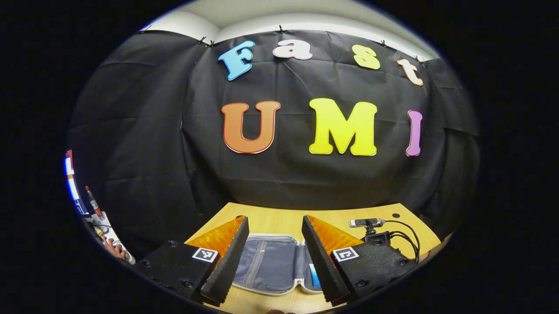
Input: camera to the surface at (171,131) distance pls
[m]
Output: 0.560 m
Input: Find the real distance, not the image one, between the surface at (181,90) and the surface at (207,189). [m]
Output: 0.679 m
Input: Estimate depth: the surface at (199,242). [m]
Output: 0.075 m
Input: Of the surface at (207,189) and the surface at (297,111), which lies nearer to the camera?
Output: The surface at (297,111)
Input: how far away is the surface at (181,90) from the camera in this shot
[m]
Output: 0.555 m
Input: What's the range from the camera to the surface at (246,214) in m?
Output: 0.596 m
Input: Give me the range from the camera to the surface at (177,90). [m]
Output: 0.527 m
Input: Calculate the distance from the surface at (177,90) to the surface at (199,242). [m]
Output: 0.851 m
